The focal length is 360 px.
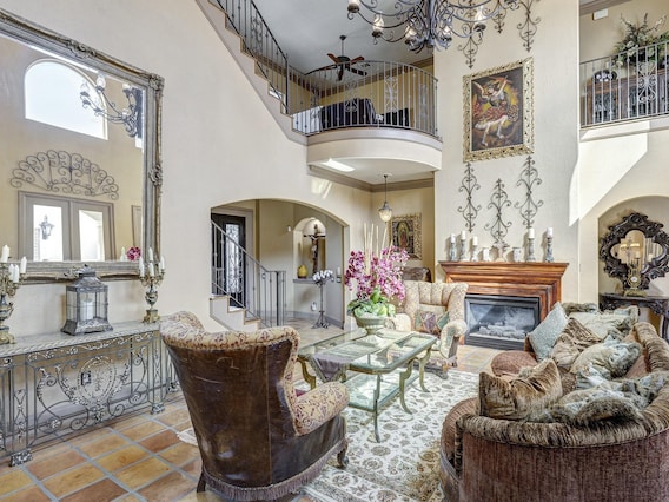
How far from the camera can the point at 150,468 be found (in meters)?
2.48

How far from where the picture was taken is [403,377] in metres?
3.00

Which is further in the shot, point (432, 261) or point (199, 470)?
point (432, 261)

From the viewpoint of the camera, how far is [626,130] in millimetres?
4695

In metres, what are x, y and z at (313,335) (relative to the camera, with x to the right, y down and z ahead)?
(-0.35, 1.49, 6.33)

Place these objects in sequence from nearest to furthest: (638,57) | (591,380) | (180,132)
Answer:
1. (591,380)
2. (180,132)
3. (638,57)

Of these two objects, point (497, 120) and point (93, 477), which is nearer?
point (93, 477)

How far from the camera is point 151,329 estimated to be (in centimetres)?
324

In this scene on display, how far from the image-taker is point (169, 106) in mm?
3774

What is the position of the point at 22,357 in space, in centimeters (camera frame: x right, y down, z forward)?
(-229, 78, 272)

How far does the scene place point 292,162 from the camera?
526 centimetres

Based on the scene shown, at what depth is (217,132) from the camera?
13.8ft

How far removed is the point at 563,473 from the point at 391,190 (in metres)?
6.35

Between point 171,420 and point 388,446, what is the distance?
75.8 inches

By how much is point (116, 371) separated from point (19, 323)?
2.93ft

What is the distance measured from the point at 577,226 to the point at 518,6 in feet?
11.0

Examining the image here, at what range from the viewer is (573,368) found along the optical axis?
2495 mm

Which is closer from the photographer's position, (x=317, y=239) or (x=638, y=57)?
(x=638, y=57)

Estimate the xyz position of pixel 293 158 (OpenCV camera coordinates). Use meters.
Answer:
(-0.59, -1.37, 5.29)

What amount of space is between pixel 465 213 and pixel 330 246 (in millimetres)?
2802

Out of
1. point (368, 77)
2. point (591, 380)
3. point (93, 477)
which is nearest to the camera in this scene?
point (591, 380)

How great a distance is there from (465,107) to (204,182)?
14.1 feet

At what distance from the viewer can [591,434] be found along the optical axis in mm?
1260
